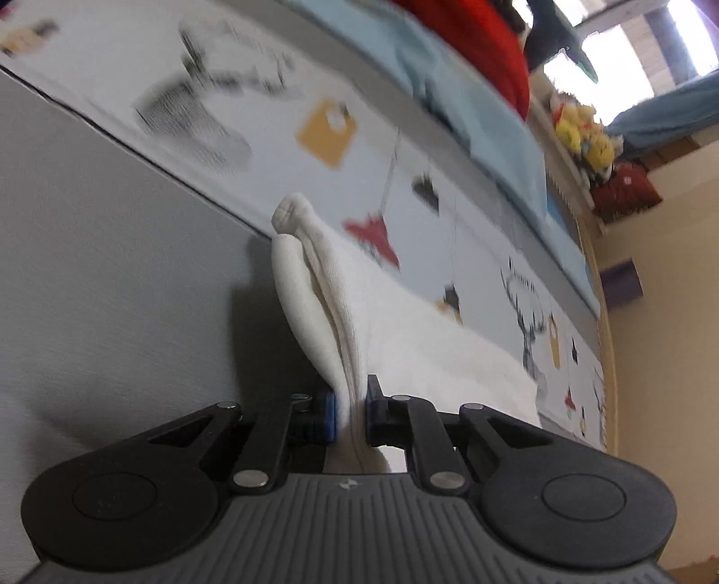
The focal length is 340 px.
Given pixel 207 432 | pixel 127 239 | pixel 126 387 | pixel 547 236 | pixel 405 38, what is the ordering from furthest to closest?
1. pixel 547 236
2. pixel 405 38
3. pixel 127 239
4. pixel 126 387
5. pixel 207 432

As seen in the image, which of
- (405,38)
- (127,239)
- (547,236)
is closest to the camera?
(127,239)

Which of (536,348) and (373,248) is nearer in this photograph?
(373,248)

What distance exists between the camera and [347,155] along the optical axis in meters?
0.352

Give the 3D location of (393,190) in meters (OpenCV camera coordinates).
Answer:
(0.051, -0.135, 0.388)

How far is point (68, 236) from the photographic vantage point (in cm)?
15.6

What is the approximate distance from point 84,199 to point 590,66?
106.1cm

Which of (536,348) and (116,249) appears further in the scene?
(536,348)

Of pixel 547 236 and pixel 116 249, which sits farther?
pixel 547 236

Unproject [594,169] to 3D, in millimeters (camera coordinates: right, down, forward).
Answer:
(1130, -615, 1159)

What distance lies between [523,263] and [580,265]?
536mm

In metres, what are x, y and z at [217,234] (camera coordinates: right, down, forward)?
(-0.099, -0.050, 0.229)

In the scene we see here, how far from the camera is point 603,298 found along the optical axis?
1055mm

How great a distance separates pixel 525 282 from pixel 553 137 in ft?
3.014

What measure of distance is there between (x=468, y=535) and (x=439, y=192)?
476 millimetres

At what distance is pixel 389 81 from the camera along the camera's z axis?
50.4 centimetres

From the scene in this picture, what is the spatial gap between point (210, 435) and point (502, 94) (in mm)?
791

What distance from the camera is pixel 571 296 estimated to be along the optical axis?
2.609 feet

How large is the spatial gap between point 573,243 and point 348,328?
1.114 m

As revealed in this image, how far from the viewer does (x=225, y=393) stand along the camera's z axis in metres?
0.199

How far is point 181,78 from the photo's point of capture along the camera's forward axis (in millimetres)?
240

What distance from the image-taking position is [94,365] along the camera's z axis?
15.1 cm

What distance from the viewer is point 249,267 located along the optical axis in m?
0.238
